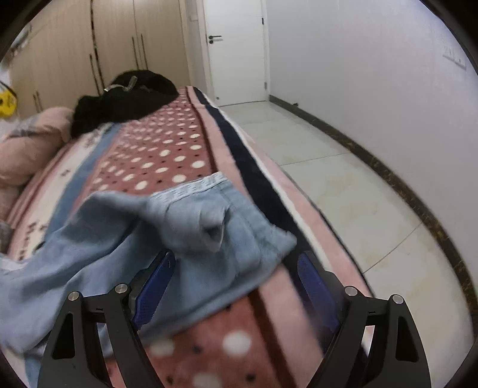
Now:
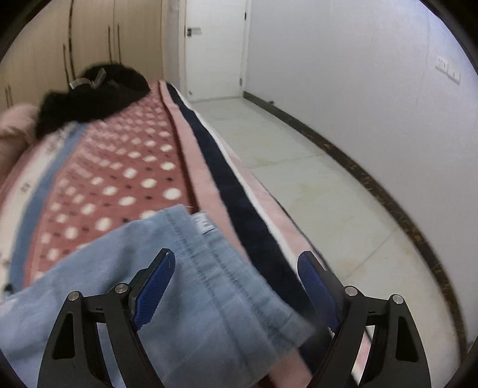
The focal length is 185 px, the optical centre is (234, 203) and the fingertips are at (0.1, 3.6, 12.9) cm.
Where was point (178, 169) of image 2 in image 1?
[204, 148]
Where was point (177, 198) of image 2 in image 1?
[203, 166]
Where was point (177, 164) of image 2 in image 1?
[204, 145]
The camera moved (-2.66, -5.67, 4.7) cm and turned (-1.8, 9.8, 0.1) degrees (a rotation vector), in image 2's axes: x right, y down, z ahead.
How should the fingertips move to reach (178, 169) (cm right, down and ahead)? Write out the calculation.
Match in image 1: (204, 148)
Lens distortion: small
Without the rotation = (204, 148) rotated by (1.8, -9.8, -0.1) degrees = (170, 139)
Disparity in y = 139 - 169 = -30 px
Pixels from centre = 139 - 203 = -64 px
Depth = (focal length * move down - pixels from centre * move ahead) / disparity = (185 * (-5.67) - (-64) * 4.7) / (-30) = (-1048.95 - (-300.8)) / (-30) = -748.15 / (-30) = 24.9 cm
Right of the camera: about -7.9 cm
Down from the camera: about -4.8 cm
Offset = (right, down, depth) - fingertips = (-7.9, -4.8, 24.9) - (0.1, 3.6, 12.9) = (-8.0, -8.4, 12.0) cm
Between the fingers? no
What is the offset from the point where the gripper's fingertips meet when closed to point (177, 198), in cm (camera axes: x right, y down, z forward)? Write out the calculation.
Match in image 1: (203, 166)
Lens distortion: small
Without the rotation = (203, 166) rotated by (1.8, -9.8, -0.1) degrees = (169, 158)
Disparity in y = 158 - 198 = -40 px
Pixels from centre = 158 - 203 = -45 px
Depth = (focal length * move down - pixels from centre * move ahead) / disparity = (185 * (-5.67) - (-45) * 4.7) / (-40) = (-1048.95 - (-211.5)) / (-40) = -837.45 / (-40) = 20.9 cm
Right of the camera: about -6.7 cm
Down from the camera: about -0.6 cm
Offset = (right, down, depth) - fingertips = (-6.7, -0.6, 20.9) - (0.1, 3.6, 12.9) = (-6.8, -4.2, 8.0) cm
Between the fingers? no
